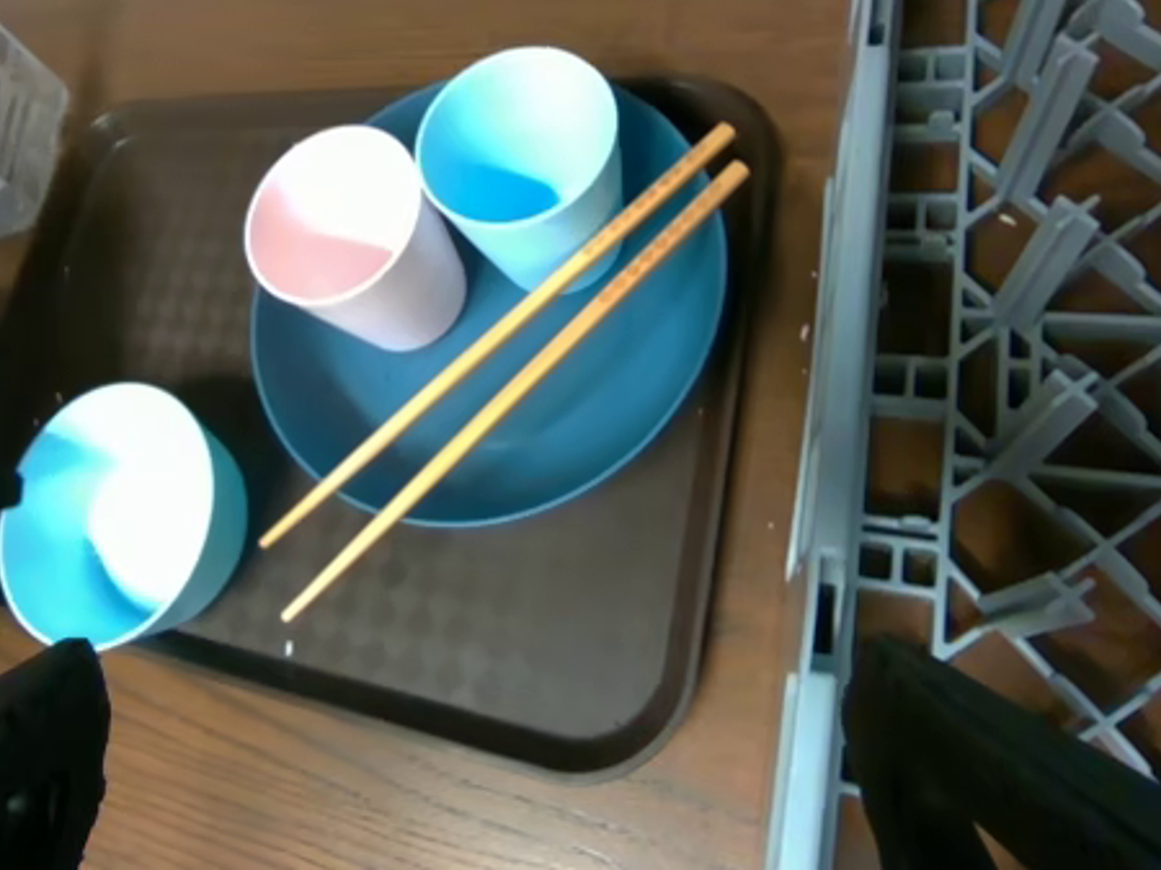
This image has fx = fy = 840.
Input: How should the blue plate at (336, 383) be displaced, using the camera's left/right, up/down and forward/back directions, so that it sits where the pink cup at (352, 254) is? Give it in cm.
Output: Right 0.8 cm / up 5.7 cm / back 1.1 cm.
Input: Does the pink cup at (352, 254) have a width above 20 cm? (yes/no)
Output: No.
